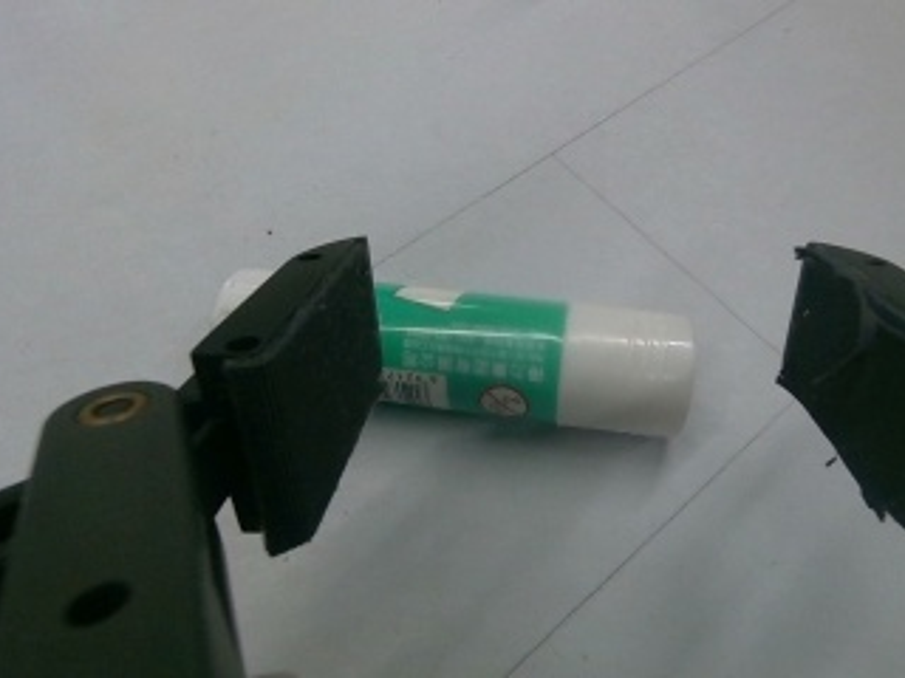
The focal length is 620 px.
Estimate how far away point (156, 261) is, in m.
0.156
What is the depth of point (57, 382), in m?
0.140
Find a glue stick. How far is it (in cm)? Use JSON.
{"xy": [510, 365], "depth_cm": 11.9}
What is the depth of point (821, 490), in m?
0.132
